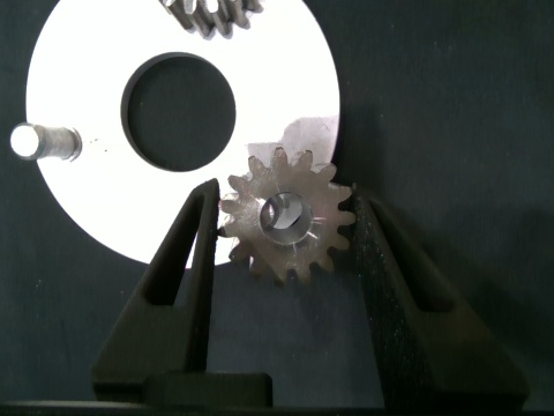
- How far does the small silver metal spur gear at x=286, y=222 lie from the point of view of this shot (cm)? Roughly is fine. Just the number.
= 12
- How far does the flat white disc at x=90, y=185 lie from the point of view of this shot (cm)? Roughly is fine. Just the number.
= 16
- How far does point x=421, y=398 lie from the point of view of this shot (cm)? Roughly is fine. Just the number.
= 7
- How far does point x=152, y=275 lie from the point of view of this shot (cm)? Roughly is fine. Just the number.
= 8
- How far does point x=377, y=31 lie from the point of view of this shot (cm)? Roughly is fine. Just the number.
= 16
